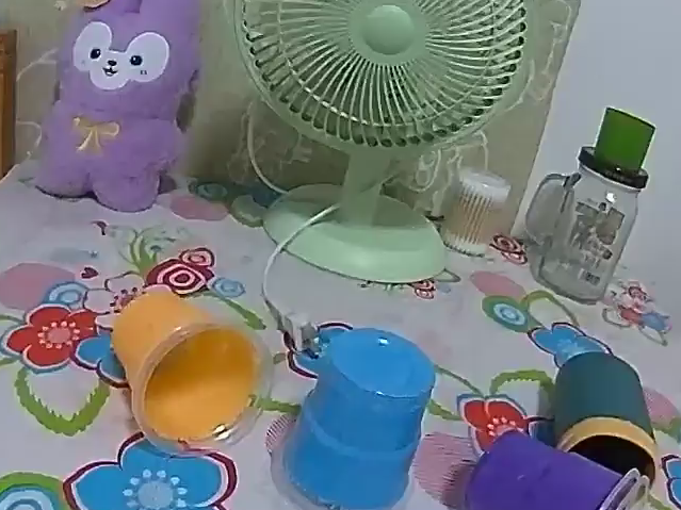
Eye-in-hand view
If the blue cup near [350, 450] had been mistakenly moved to exactly where the orange cup near [195, 368] is, which way would it need to go back in the image, left or right? Right
Were the orange cup near [195, 368] swapped with the blue cup near [350, 450], would the orange cup near [195, 368] move toward the right side of the frame? Yes
